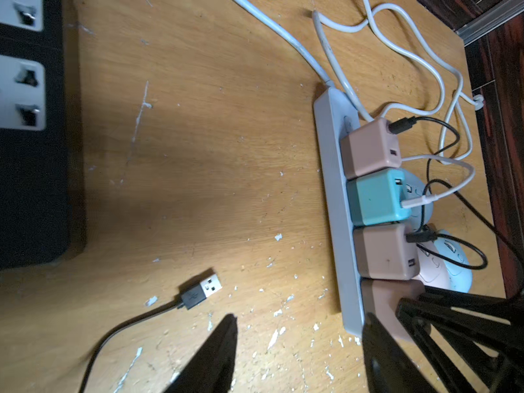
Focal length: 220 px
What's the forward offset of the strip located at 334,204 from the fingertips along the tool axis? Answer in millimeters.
129 millimeters
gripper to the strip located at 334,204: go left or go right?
right
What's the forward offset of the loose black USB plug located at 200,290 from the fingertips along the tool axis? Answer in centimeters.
5.2 centimeters
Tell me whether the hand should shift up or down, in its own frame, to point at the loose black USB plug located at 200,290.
down
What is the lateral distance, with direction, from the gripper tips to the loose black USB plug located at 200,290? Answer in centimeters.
left 6.8 centimeters
